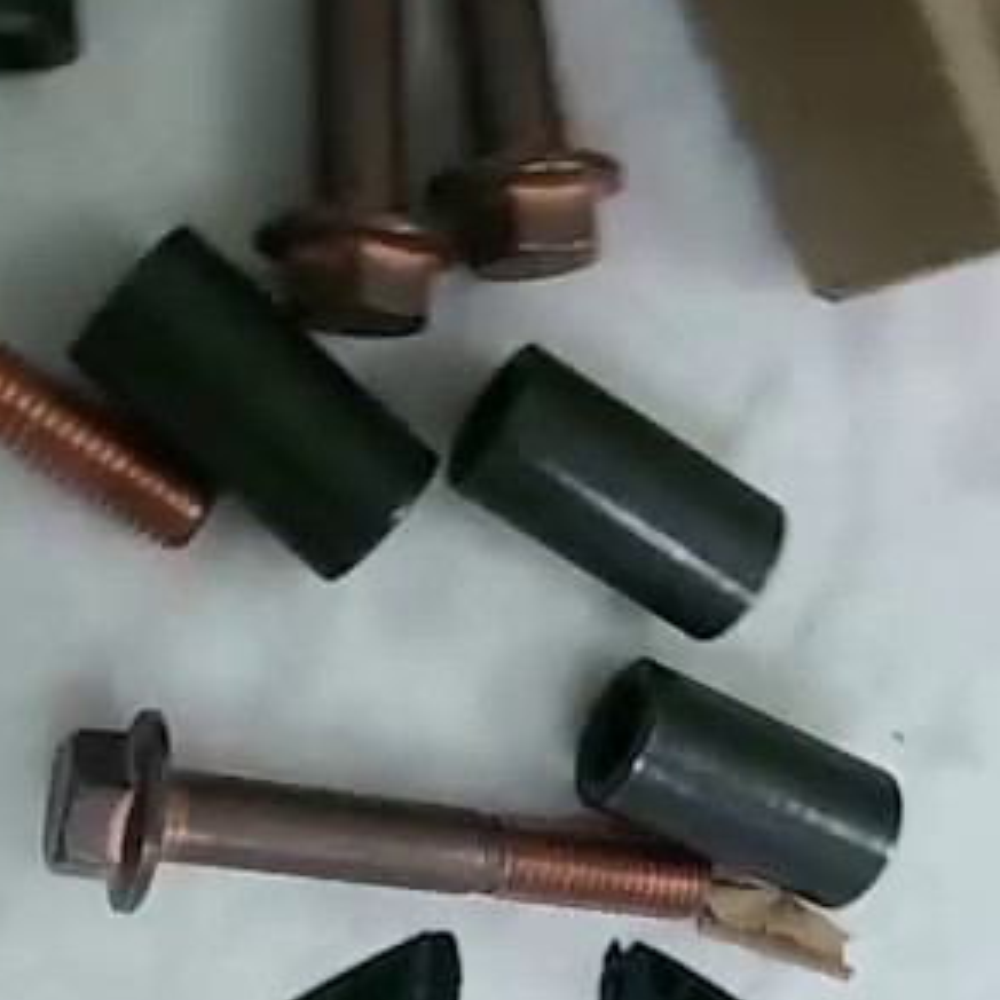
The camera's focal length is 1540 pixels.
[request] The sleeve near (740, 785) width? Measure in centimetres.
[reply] 1.8 centimetres.
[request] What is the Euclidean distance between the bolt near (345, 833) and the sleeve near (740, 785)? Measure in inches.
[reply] 1.8 inches.
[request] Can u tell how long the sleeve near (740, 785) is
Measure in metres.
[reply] 0.039 metres.
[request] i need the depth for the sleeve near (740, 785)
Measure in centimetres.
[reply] 17.5 centimetres.
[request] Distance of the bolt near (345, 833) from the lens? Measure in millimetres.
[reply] 168 millimetres.
